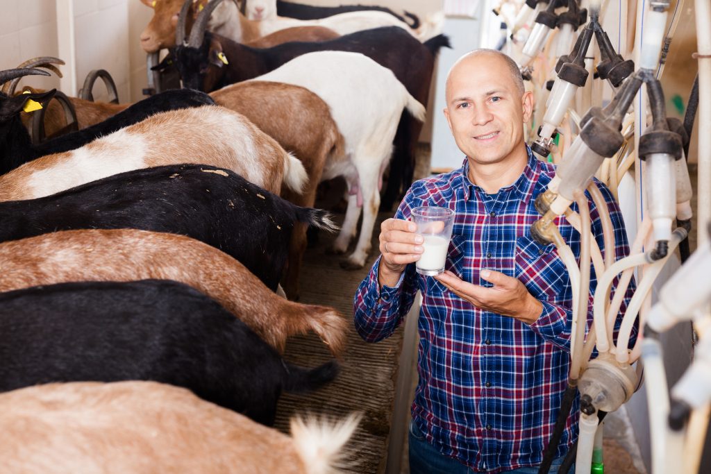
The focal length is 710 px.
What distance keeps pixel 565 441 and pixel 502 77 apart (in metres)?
0.94

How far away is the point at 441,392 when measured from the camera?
6.11 ft

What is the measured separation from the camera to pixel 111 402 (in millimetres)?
1083

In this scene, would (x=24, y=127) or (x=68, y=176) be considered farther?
(x=24, y=127)

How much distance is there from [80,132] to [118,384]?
2069mm

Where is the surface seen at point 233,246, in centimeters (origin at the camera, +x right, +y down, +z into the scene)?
(-37, 3, 212)

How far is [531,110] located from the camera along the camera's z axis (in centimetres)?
190

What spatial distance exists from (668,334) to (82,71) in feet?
12.5

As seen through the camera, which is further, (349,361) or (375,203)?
(375,203)

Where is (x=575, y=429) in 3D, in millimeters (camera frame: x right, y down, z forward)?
(569, 496, 1819)

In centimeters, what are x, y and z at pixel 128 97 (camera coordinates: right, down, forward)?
(-178, -110, 554)

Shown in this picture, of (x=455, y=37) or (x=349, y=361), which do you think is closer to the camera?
(x=349, y=361)

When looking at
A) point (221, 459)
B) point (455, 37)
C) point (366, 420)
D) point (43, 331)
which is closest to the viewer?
point (221, 459)

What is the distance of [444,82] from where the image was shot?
7367 millimetres

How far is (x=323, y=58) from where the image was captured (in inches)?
167

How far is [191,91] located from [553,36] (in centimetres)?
171

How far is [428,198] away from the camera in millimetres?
1919

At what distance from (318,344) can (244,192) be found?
1.45 metres

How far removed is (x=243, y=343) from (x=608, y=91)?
3.66m

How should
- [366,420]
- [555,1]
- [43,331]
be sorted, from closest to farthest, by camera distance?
[43,331]
[555,1]
[366,420]

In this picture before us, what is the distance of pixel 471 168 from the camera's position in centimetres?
188

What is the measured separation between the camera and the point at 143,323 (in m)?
1.31

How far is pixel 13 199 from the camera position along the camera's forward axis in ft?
7.48
